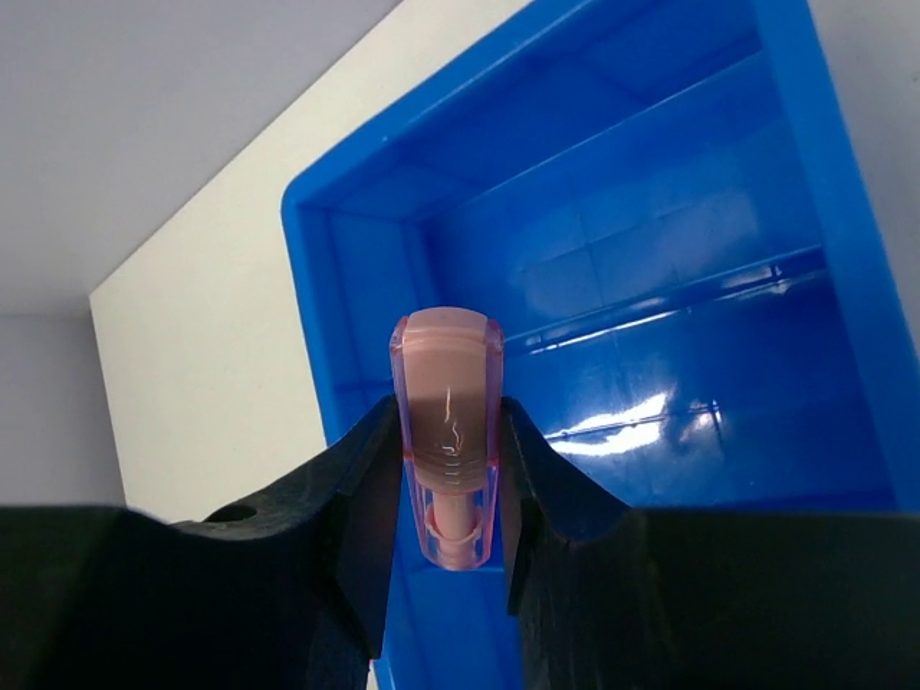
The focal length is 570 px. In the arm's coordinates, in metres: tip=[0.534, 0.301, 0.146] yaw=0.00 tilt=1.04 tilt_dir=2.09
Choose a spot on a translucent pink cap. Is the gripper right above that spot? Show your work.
Translucent pink cap: pixel (446, 348)
Where the gripper would land: (631, 382)
Gap right in the picture ≈ 0.014 m, ignoring height (the point only appears left of the landing spot because of the viewpoint)
Gap up in the picture ≈ 0.018 m
Picture right, in the arm's axes = (cos(yaw), sin(yaw)) = (cos(0.00), sin(0.00)) = (1.000, 0.000)
Picture up, in the arm's axes = (-sin(yaw), cos(yaw)) = (0.000, 1.000)
Move = gap right × picture right + gap up × picture up = 0.014 × (1.000, 0.000) + 0.018 × (0.000, 1.000) = (0.014, 0.018) m
New position = tip + move = (0.534, 0.301) + (0.014, 0.018) = (0.548, 0.319) m
Length of the move = √(0.014² + 0.018²) = 0.023 m
Lined up (within 0.02 m)? 0.023 ≥ 0.02, so no
